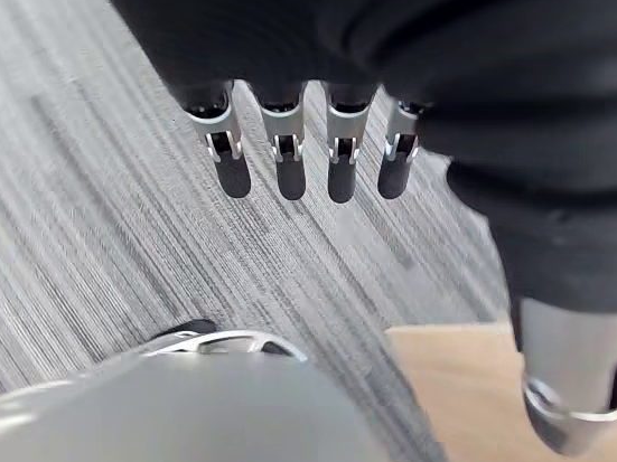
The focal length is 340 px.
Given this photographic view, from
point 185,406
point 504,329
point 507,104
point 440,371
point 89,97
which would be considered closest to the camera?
point 507,104

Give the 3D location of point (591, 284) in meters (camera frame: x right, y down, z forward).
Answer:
(0.041, 0.008, 0.047)

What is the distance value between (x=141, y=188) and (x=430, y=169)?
57.7cm

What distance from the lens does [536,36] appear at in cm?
3.9

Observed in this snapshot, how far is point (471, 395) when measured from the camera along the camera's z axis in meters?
0.398

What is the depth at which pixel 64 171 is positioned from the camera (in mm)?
565

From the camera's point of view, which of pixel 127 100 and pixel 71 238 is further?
pixel 127 100

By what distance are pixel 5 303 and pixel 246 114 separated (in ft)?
1.587

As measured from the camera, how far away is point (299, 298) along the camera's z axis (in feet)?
1.970

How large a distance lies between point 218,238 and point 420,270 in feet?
1.301

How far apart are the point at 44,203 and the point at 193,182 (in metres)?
0.215

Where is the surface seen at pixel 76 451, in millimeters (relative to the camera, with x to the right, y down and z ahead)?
(-113, 108, 166)

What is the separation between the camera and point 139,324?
20.84 inches

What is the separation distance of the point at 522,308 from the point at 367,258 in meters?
0.603

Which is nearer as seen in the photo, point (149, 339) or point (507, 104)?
point (507, 104)

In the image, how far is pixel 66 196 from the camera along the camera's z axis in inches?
21.87

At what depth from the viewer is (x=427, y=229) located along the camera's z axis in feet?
2.322

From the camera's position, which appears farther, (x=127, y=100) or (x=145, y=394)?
(x=127, y=100)

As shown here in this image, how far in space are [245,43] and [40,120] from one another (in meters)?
0.670

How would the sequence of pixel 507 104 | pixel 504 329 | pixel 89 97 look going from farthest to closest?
pixel 89 97 > pixel 504 329 > pixel 507 104

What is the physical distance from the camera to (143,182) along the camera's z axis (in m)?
0.591

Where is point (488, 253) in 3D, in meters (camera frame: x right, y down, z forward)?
(0.401, 0.050, 0.731)

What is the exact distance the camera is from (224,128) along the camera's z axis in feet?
0.421
